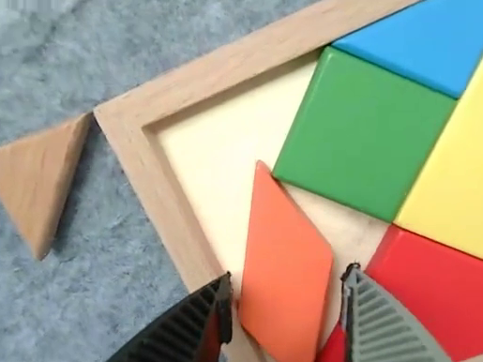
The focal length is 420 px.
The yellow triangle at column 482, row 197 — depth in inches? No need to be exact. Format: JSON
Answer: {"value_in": 4}
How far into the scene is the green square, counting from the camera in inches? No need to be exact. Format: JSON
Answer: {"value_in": 4}
